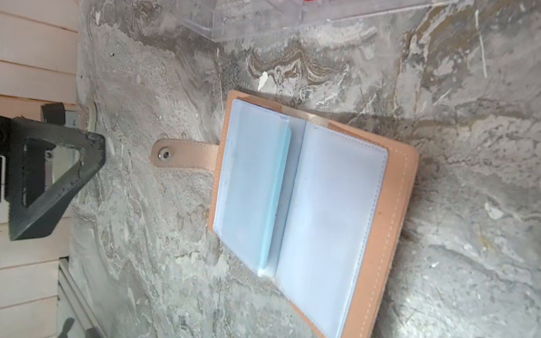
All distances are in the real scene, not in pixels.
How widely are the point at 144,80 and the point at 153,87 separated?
0.027 m

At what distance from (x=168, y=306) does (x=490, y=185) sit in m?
0.306

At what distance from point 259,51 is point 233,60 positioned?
0.029m

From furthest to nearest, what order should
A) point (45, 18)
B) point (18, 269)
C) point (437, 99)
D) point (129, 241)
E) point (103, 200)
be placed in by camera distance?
point (18, 269) → point (45, 18) → point (103, 200) → point (129, 241) → point (437, 99)

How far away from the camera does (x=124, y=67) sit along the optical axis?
422 mm

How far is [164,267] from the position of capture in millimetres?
343

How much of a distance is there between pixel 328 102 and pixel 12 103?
24.11 inches

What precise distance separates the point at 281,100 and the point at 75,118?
400mm

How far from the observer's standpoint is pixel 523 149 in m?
0.115

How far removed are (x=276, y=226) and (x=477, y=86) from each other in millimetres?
126

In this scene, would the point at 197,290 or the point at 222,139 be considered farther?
the point at 197,290

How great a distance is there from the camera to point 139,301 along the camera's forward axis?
0.389 m

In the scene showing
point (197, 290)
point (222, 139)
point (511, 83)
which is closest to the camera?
point (511, 83)

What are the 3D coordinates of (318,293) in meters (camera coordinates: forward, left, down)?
(0.176, -0.026, 0.062)

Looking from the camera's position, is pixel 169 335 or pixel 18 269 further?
pixel 18 269

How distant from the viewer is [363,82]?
168 mm

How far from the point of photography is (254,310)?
9.34 inches

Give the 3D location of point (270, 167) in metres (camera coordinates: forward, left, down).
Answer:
(0.207, -0.001, -0.001)

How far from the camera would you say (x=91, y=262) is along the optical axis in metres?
0.525

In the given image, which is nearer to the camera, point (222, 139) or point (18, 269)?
point (222, 139)

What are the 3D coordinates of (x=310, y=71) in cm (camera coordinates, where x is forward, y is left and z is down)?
(19.7, -2.4, -5.4)

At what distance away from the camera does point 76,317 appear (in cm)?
59.0

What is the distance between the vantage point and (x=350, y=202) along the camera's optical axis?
160mm
